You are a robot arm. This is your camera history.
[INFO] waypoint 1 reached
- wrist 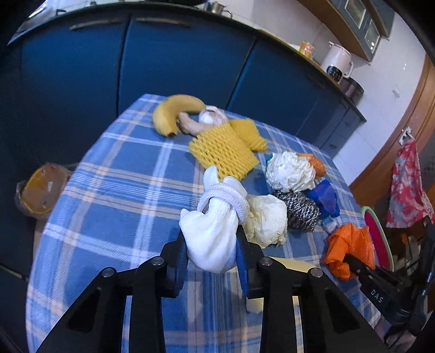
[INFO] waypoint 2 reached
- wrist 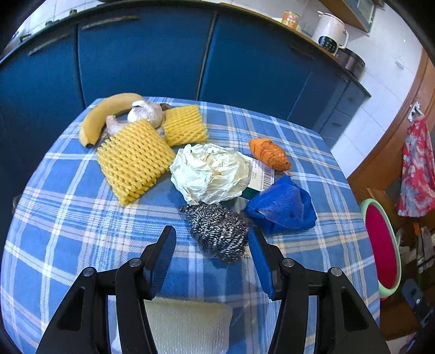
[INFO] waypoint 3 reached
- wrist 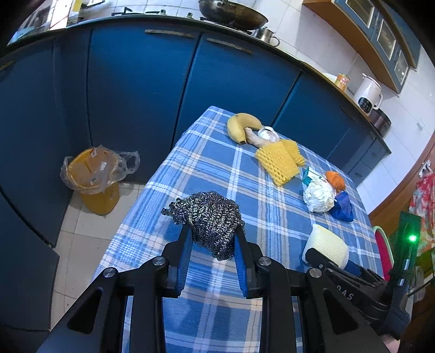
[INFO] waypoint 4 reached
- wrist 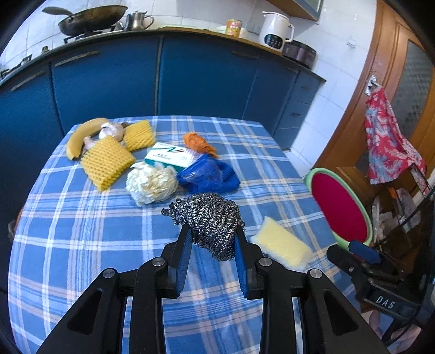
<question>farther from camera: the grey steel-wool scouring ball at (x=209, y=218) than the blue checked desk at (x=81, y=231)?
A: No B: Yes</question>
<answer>A</answer>
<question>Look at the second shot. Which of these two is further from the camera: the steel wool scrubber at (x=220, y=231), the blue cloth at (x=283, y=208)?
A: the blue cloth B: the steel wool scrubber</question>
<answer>A</answer>
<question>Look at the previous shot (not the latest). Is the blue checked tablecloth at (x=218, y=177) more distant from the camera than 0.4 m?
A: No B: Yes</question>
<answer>A</answer>
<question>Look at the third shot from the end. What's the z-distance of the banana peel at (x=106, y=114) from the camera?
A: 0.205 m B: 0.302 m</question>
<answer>A</answer>
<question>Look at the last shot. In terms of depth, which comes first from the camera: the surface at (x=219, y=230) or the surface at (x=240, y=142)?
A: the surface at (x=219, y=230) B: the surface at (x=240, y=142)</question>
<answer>A</answer>
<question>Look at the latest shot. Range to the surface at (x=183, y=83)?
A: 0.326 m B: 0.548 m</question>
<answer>B</answer>
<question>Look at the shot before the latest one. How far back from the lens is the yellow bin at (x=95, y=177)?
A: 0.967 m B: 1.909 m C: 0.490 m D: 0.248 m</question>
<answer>C</answer>
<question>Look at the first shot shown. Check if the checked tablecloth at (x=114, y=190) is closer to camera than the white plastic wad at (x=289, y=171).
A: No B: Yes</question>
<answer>B</answer>
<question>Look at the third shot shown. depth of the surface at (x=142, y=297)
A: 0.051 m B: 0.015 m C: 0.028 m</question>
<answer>A</answer>
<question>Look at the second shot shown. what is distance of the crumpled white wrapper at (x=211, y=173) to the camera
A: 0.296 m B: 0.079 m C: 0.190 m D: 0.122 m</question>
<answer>D</answer>
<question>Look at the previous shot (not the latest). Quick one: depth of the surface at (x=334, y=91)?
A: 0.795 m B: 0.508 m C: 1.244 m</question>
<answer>B</answer>
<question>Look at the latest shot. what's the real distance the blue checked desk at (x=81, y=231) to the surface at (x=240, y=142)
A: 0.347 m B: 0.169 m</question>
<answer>A</answer>
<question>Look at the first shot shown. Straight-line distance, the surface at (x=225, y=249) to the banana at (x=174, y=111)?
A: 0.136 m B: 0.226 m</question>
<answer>B</answer>
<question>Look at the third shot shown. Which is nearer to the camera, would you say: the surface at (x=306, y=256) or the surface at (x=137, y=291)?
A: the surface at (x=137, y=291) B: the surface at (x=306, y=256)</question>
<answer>A</answer>
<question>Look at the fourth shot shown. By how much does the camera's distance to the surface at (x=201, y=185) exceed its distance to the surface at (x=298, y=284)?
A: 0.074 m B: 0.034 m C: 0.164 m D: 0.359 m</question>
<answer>C</answer>
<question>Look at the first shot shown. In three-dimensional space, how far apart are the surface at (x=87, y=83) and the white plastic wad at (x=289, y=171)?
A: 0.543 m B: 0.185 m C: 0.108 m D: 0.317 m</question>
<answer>A</answer>
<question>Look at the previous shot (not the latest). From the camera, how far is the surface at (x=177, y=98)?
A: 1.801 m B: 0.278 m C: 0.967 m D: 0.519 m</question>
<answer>D</answer>
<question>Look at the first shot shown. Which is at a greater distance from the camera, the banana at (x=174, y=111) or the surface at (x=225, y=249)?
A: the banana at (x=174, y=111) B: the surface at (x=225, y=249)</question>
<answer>A</answer>
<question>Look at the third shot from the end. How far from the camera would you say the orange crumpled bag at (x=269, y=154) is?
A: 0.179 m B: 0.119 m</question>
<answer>A</answer>
